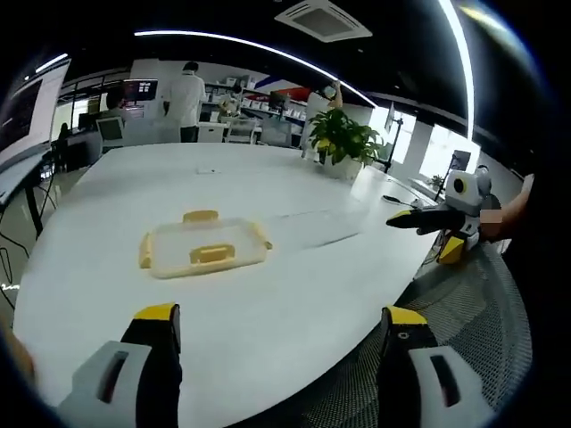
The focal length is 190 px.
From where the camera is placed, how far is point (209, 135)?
2787 millimetres

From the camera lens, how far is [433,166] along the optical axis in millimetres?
3890

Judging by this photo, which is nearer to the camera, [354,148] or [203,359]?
[203,359]

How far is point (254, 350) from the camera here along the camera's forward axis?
15.7 centimetres

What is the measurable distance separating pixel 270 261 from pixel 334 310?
4.67 inches

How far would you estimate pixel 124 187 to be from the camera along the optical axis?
1.200ft

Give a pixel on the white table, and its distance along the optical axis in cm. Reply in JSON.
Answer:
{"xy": [294, 294], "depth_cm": 23.6}

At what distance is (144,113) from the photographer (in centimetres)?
213.2

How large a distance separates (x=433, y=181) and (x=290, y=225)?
451.4 cm

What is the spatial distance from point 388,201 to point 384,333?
83.2cm

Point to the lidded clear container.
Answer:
(204, 246)

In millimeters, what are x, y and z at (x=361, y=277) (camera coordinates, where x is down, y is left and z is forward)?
(97, -131, 290)

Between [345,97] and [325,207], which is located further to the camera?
[345,97]

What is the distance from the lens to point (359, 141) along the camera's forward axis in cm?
73.2

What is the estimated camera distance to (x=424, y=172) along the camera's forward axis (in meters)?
4.148

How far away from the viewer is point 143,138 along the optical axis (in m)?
2.333

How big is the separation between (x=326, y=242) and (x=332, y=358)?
0.232 metres

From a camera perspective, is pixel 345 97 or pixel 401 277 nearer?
pixel 401 277

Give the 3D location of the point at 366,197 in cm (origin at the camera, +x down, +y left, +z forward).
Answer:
(-9.3, -33.3, 71.2)
